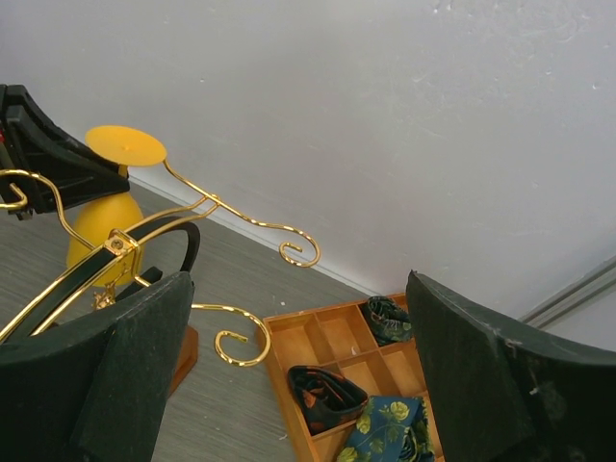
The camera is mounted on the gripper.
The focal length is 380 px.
What's the camera's distance to the point at column 171, row 80?
A. 177.6 cm B. 310.0 cm C. 58.3 cm D. 101.8 cm

C

In this picture, how far from the camera is the point at column 174, row 320?
A. 7.1 cm B. 13.1 cm C. 24.2 cm

B

How far away from the viewer does the point at column 615, row 228 sit?
A. 56.0 cm B. 27.9 cm

A

what's the real distance the point at column 171, row 80 to the point at column 427, row 41
A. 91.9 cm B. 58.9 cm C. 24.2 cm D. 37.7 cm

D

depth check: the point at column 219, row 387 vs the point at column 96, row 390, which is farther
A. the point at column 96, row 390 B. the point at column 219, row 387

B

In this picture, how far from the camera is the point at column 427, row 41?
A. 33.5 cm B. 65.9 cm C. 47.0 cm D. 23.9 cm

C

Where along the depth axis is the point at column 420, row 237, counting from the camera?
A. 65.9 cm B. 95.8 cm C. 139.3 cm

A

I want to know how far the point at column 174, row 320 is from the point at column 219, row 387.
A. 22.0 cm B. 160.0 cm C. 82.7 cm D. 42.7 cm

D

